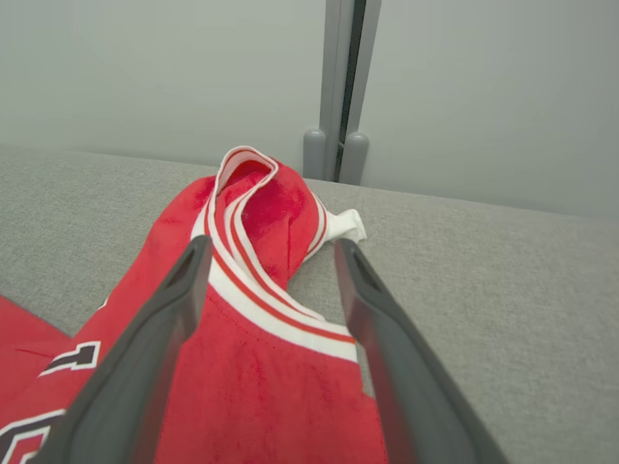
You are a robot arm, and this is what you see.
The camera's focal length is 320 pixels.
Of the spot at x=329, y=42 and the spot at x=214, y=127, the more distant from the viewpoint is the spot at x=214, y=127.
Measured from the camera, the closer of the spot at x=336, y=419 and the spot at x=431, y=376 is the spot at x=431, y=376.
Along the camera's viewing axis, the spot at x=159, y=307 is 7.4 cm out.
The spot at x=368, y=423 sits 14.9 cm from the camera.
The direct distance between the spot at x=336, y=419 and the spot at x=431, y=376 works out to 9.7 cm.
